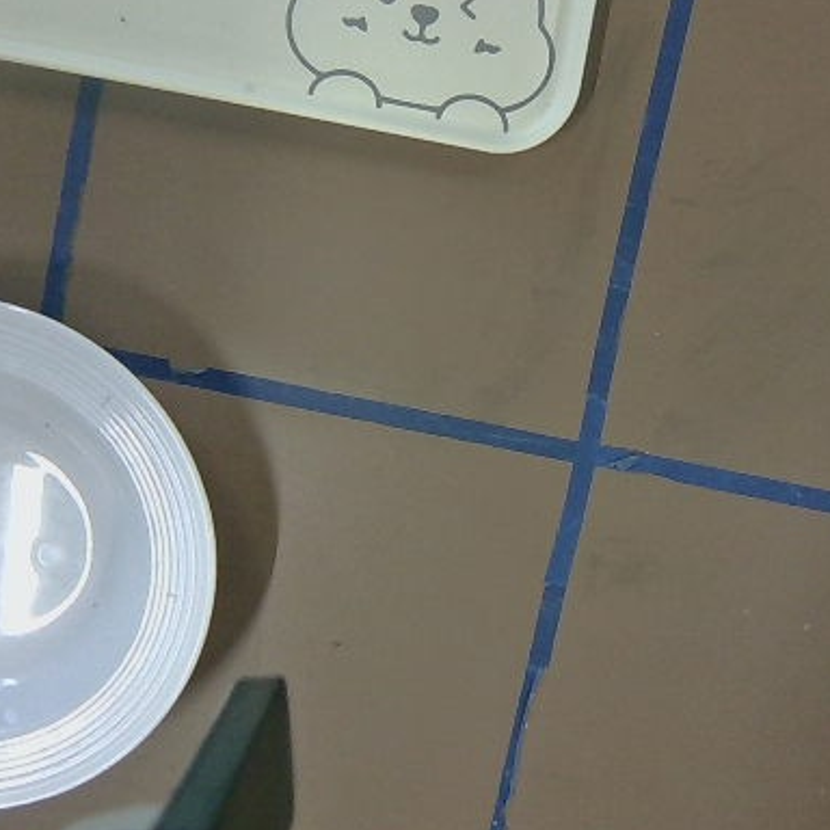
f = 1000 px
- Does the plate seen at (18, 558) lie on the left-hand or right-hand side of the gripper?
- Left
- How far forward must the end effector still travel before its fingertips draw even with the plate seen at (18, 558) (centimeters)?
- 28.1 cm
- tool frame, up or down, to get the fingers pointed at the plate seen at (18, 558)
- Down
